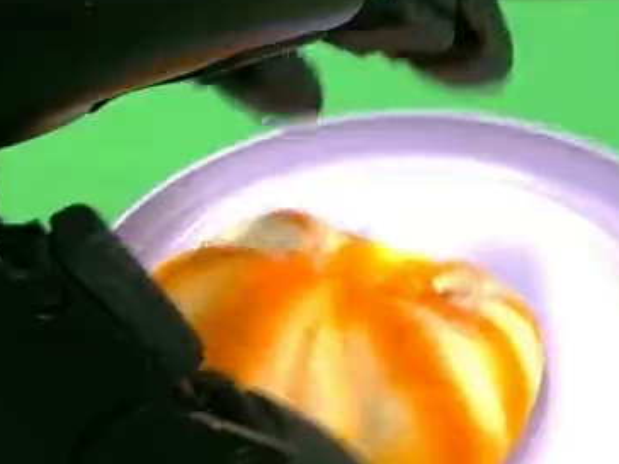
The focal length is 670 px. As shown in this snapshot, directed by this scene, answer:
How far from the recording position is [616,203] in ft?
0.749

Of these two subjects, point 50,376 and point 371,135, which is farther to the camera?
point 371,135

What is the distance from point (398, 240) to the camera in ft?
0.800

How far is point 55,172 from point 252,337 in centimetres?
20.0

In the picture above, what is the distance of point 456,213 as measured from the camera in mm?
252

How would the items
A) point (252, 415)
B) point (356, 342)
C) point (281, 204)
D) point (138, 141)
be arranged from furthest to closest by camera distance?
1. point (138, 141)
2. point (281, 204)
3. point (356, 342)
4. point (252, 415)

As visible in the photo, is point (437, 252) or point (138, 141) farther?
point (138, 141)

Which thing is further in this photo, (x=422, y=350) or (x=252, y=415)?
(x=422, y=350)

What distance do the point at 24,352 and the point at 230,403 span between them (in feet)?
0.109

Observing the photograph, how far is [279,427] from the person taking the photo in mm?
109

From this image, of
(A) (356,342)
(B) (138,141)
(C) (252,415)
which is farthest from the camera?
(B) (138,141)

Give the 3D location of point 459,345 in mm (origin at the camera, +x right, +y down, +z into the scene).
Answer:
(33, 25, 147)

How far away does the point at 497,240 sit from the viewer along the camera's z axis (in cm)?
23.8

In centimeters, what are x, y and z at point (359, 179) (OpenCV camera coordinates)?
(2.1, -2.1, 26.9)

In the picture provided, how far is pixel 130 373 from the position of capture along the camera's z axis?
0.090m

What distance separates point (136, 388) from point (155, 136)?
0.835 ft

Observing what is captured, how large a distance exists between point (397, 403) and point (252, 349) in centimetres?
3.2

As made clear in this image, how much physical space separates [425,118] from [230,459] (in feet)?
0.649

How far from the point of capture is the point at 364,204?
261mm

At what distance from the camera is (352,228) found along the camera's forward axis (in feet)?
0.824

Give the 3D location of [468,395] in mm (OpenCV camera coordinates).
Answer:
(35, 35, 144)

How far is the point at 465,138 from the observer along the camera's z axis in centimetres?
26.7
